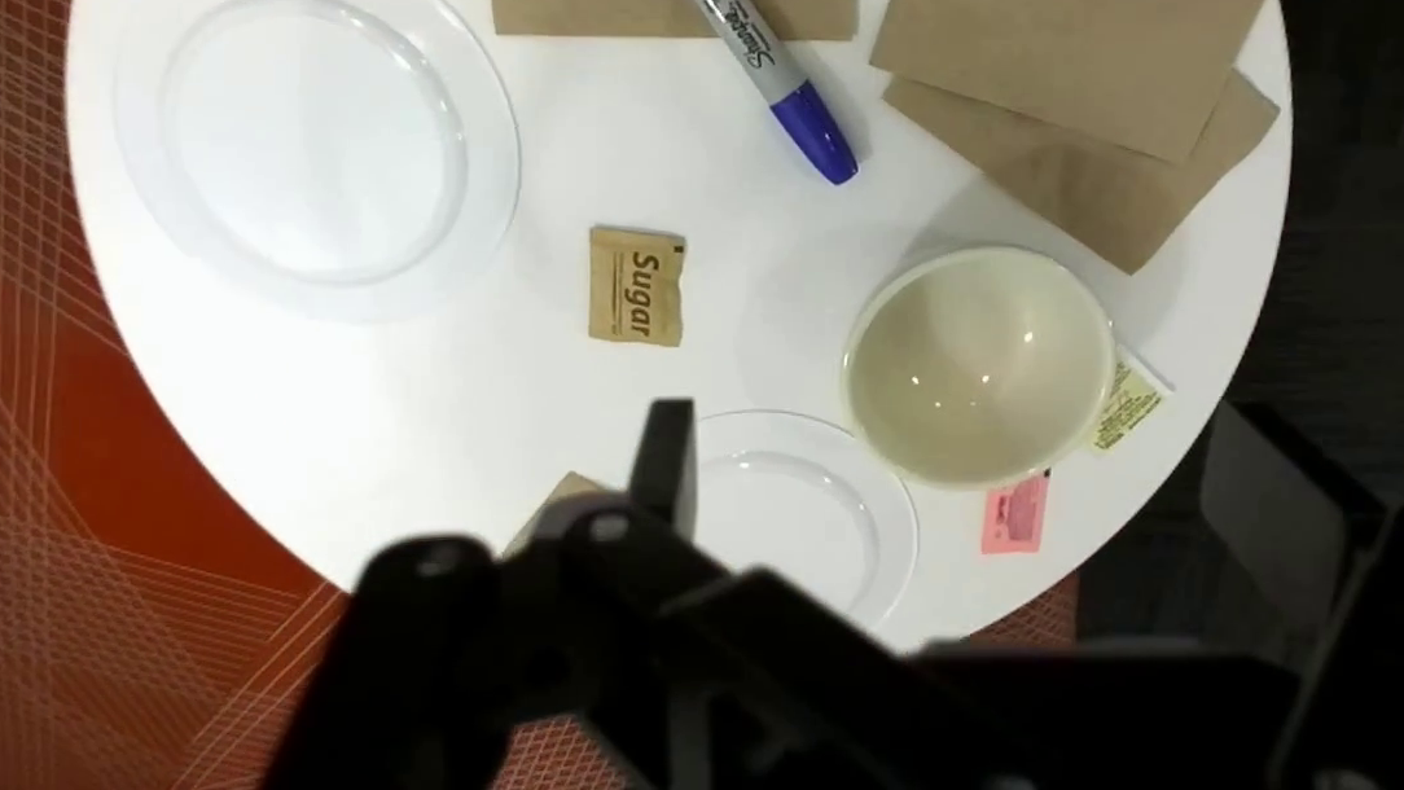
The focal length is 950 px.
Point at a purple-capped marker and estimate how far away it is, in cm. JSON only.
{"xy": [763, 55], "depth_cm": 43.3}
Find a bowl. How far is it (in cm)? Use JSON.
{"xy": [981, 369], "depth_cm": 51.5}
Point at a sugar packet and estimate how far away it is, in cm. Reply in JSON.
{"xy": [637, 286], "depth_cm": 49.3}
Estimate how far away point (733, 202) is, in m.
0.478
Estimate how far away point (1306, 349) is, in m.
1.379
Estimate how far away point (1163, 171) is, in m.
0.480
